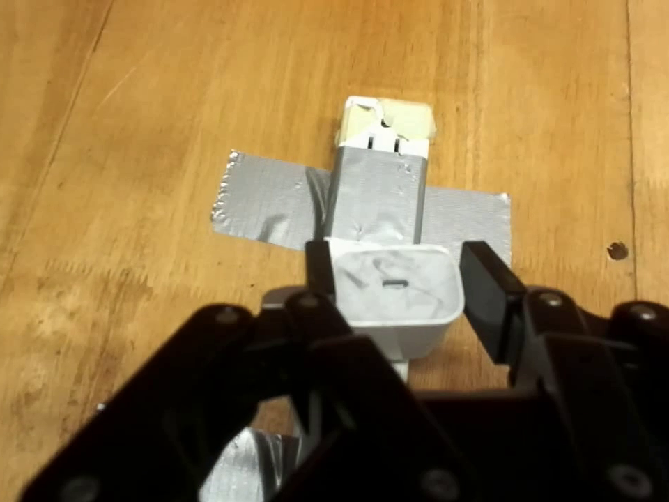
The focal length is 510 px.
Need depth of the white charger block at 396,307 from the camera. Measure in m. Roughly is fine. Approximately 0.16 metres.
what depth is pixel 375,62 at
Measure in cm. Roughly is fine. Approximately 30 centimetres.
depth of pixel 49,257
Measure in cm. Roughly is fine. It's 26 centimetres away.
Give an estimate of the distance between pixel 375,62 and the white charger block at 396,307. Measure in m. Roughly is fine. Around 0.19 metres, point to point.
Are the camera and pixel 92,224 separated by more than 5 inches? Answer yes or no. Yes.
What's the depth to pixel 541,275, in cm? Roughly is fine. Close to 26 centimetres.
